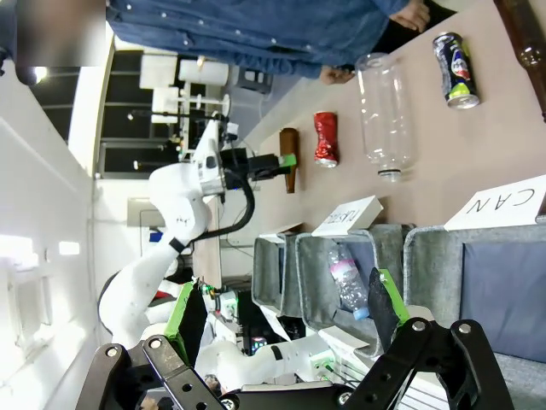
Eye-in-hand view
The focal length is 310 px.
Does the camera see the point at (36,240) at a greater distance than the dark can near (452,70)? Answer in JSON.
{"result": true}

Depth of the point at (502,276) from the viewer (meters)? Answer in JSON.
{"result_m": 0.333}

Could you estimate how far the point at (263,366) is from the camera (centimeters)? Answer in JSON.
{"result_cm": 87.7}

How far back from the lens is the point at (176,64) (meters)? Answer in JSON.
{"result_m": 5.204}

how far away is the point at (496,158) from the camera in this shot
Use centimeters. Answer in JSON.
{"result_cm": 34.9}

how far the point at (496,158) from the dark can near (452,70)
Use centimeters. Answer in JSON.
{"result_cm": 13.9}

